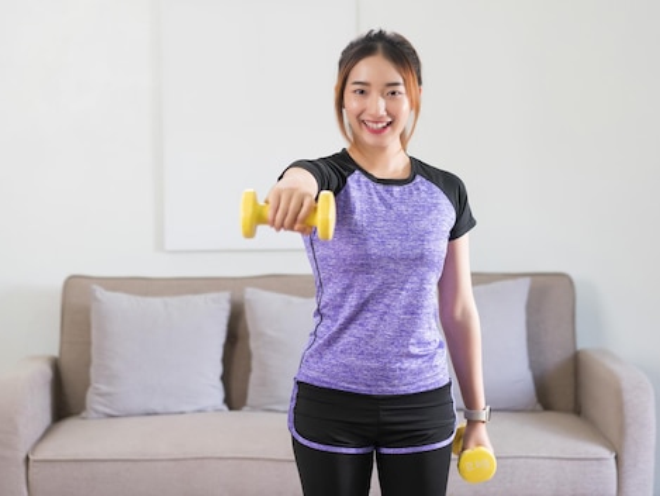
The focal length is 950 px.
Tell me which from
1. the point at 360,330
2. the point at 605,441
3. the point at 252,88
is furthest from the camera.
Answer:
the point at 252,88

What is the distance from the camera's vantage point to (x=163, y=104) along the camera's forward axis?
11.3 feet

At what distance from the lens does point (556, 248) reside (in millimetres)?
3537

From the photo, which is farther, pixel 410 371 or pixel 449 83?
pixel 449 83

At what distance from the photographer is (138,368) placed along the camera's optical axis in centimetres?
312

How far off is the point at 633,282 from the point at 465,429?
210cm

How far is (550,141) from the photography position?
350 centimetres

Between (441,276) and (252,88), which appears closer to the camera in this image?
(441,276)

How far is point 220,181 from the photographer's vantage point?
11.4ft

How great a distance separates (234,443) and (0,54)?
66.4 inches

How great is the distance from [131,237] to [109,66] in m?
0.63

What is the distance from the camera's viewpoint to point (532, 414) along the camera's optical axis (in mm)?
3154

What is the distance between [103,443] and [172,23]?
1.53 metres

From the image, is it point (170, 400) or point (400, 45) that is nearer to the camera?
point (400, 45)

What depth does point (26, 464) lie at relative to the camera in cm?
282

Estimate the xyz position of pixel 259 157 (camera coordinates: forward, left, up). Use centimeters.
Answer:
(346, 26, 33)

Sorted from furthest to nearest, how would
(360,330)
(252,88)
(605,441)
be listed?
(252,88) > (605,441) > (360,330)

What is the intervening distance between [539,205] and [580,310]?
0.42 m

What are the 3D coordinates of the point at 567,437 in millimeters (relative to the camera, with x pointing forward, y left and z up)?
(2900, -723, -576)

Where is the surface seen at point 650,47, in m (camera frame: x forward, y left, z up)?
(3.47, -1.16, 0.73)

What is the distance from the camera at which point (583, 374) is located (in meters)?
3.23

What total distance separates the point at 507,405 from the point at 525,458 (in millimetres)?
393

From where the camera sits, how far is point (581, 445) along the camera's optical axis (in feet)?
9.31
